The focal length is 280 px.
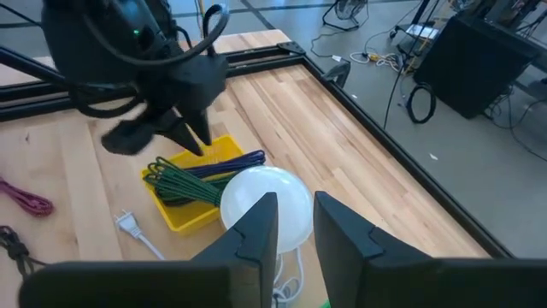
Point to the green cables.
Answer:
[184,184]

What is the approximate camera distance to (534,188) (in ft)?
6.22

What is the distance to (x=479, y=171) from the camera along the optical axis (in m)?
1.92

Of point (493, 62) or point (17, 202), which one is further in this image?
point (493, 62)

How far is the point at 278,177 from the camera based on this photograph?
292 mm

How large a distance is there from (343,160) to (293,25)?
8.885 ft

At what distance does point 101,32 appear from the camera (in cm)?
20.4

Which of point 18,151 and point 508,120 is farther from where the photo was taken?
point 508,120

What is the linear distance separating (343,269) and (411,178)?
549 millimetres

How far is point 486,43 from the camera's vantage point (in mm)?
2053

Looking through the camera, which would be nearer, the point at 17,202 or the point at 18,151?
the point at 17,202

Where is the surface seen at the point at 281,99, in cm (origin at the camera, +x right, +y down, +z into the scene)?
(2.2, -13.0, 64.9)

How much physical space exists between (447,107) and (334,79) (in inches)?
84.28

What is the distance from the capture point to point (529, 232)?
164.5 centimetres

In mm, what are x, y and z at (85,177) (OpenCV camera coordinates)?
(-297, 35, 437)

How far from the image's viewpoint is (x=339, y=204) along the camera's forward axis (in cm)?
9.1

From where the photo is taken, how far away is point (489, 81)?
2.13 m

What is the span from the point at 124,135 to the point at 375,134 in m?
0.51
